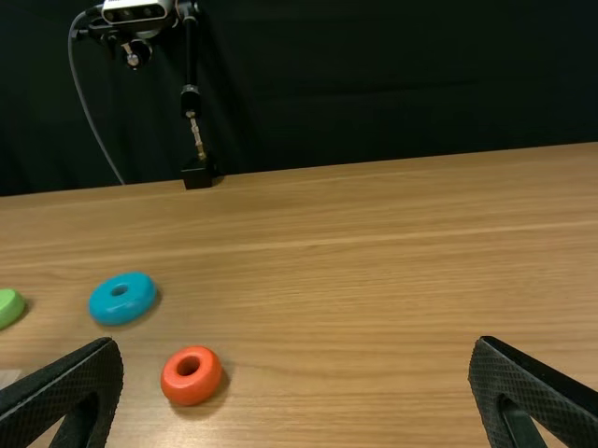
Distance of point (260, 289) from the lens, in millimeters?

Roughly 361 mm

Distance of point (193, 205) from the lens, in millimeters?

Roughly 552 mm

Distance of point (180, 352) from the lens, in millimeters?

Roughly 278 mm

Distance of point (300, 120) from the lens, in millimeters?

Roughly 705 mm

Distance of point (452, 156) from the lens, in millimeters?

Roughly 590 mm

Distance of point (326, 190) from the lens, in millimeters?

Roughly 536 mm

